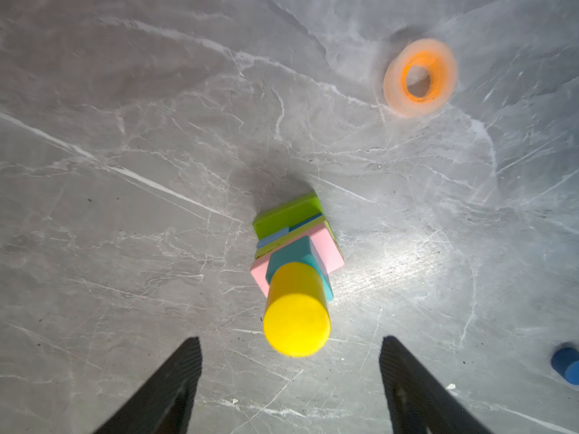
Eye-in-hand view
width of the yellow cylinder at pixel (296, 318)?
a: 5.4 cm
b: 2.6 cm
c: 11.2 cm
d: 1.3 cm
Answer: b
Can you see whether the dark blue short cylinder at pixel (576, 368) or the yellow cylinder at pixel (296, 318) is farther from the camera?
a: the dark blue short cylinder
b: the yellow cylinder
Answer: a
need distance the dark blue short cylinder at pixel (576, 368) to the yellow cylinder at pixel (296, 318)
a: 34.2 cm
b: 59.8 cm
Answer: a
